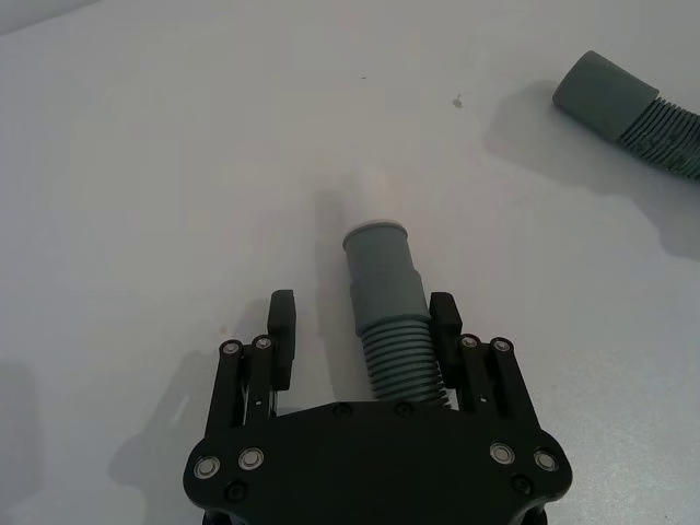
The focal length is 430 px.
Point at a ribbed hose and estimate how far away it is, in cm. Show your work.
Position in the image: (405, 374)
Endpoints: (370, 376), (434, 359)
Apparent size = √((434 - 370)² + (376 - 359)²) = 66 px
Actual size ≈ 2.1 cm
Depth = focal length × actual size / apparent size = 430 × 2.1 / 66 = 13.7 cm
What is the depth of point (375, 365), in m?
0.13
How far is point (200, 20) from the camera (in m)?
0.21
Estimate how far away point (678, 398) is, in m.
0.17
